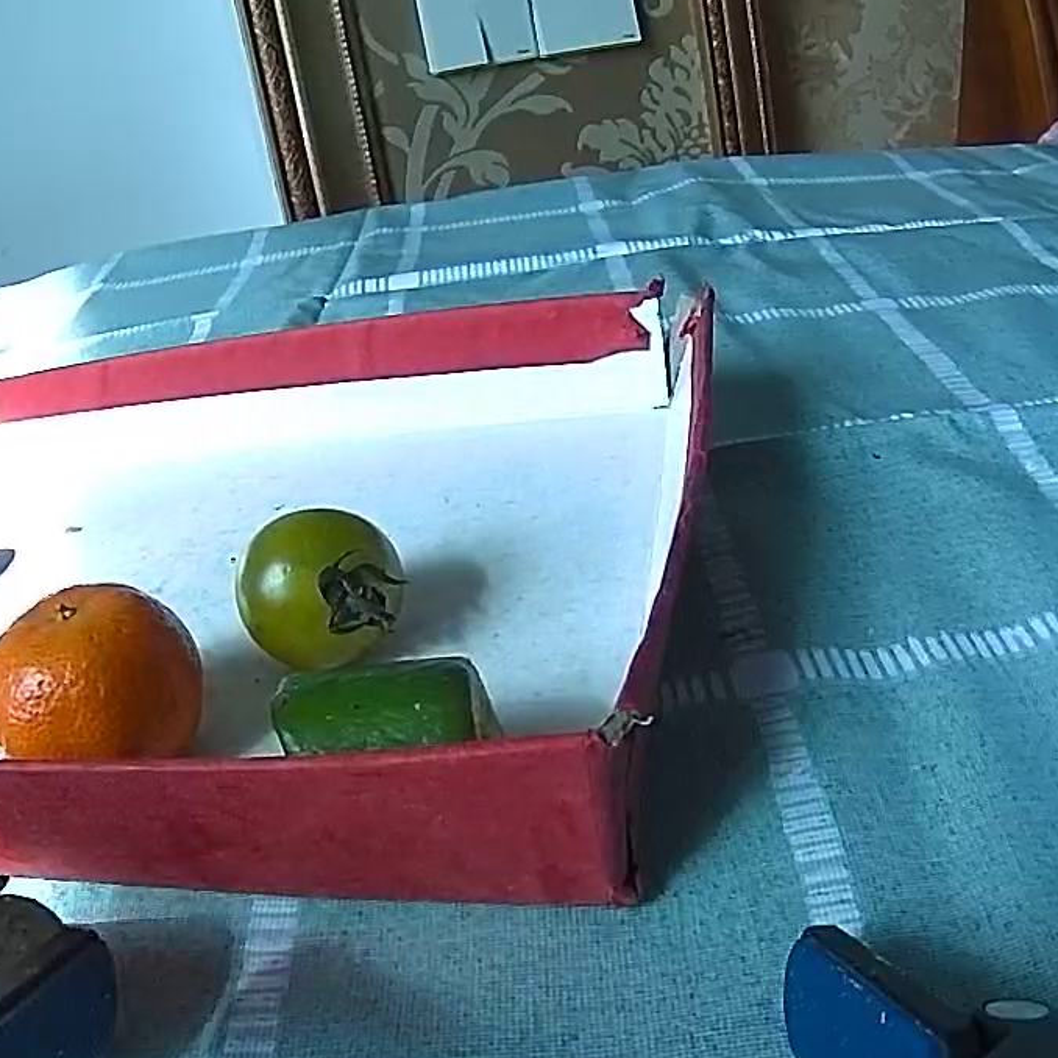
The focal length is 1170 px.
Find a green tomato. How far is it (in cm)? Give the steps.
Location: (320, 579)
Edge pixels: (236, 589), (403, 589)
Size in pixels = 403 - 236 = 167 px
Real size ≈ 3.4 cm
Distance from the camera = focal length · real size / size in pixels = 1170 · 3.4 / 167 = 23.8 cm
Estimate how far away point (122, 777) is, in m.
0.176
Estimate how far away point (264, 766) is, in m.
0.168
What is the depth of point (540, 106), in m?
0.844
